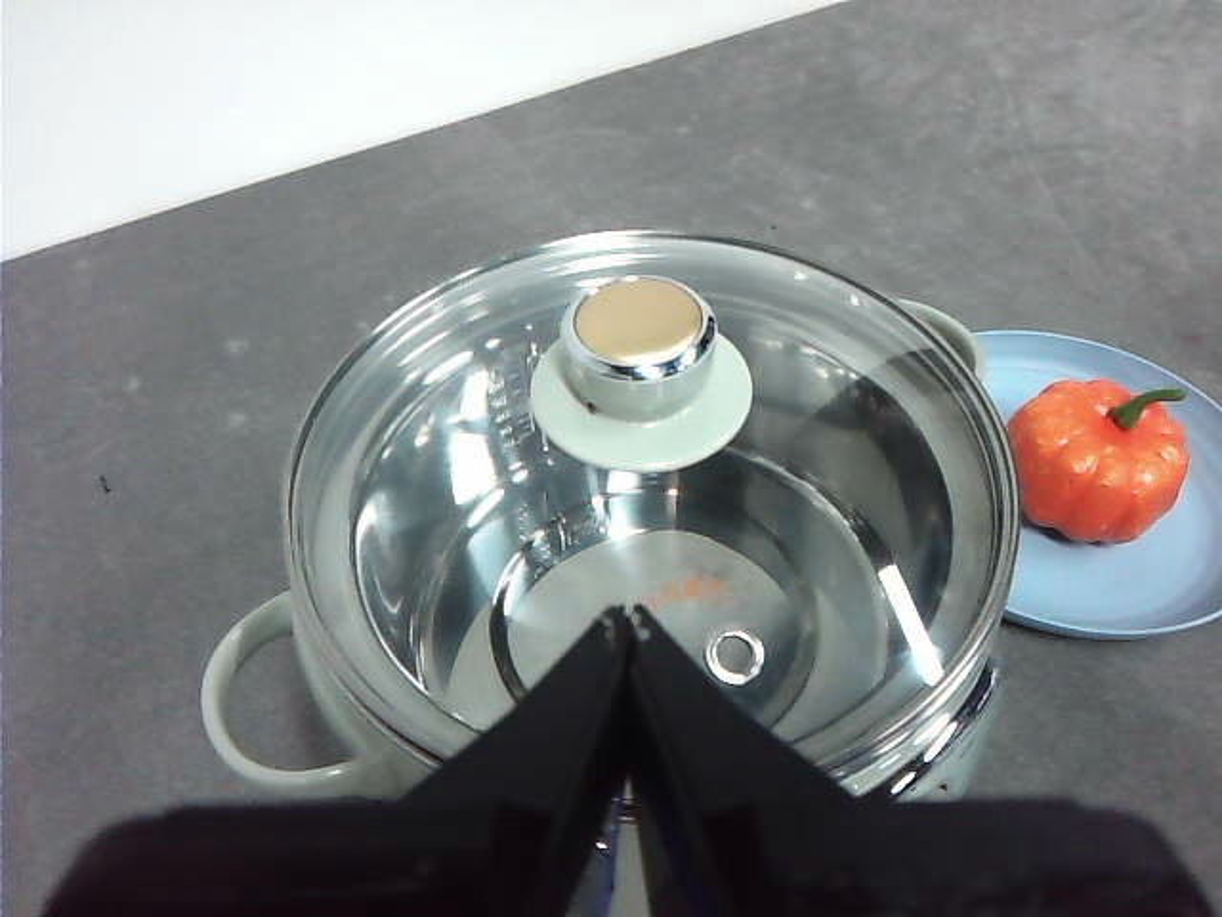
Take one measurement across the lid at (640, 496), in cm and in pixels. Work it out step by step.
True span ≈ 23.8 cm
Opposite edges: (289, 489), (1015, 504)
Span in the image = √((1015 - 289)² + (504 - 489)²) = 726 px
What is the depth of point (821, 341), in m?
0.348
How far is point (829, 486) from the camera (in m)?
0.367
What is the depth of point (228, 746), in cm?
25.0
